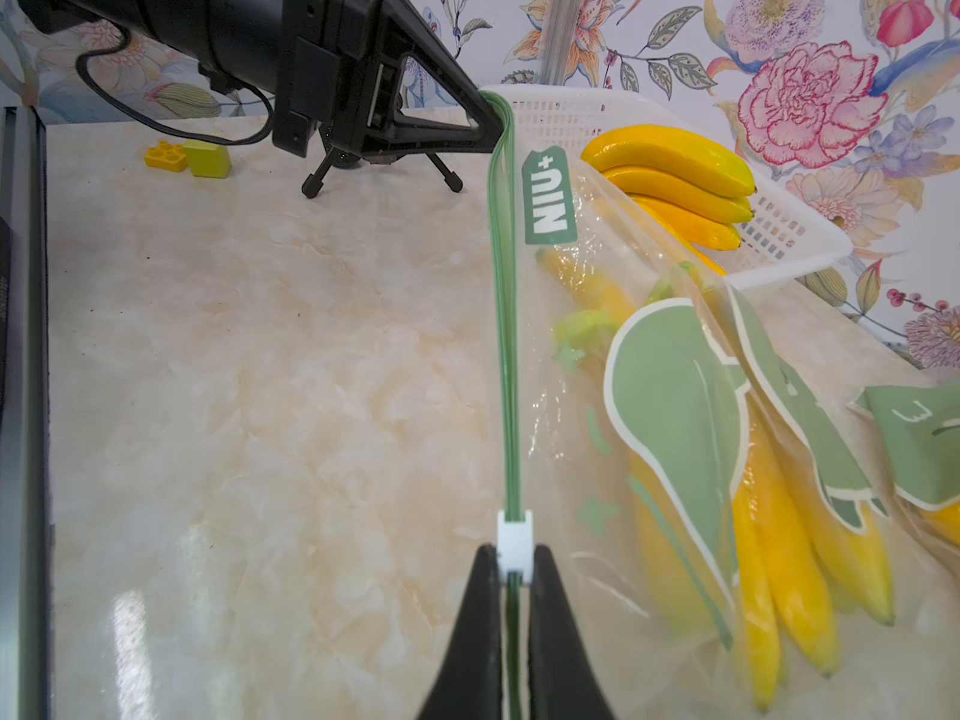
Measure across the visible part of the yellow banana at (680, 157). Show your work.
True size ~ 16.4 cm
Endpoints: (593, 140), (751, 172)
Size in the image = sqrt((751 - 593)**2 + (172 - 140)**2) = 161 px
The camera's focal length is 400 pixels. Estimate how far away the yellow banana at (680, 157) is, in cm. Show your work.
Depth = focal length * true size / size in the image = 400 * 16.4 / 161 = 40.7 cm
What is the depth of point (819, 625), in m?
0.195
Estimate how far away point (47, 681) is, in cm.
18.0
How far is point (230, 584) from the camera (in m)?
0.214
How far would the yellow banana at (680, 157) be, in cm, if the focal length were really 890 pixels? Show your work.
Depth = focal length * true size / size in the image = 890 * 16.4 / 161 = 90.7 cm
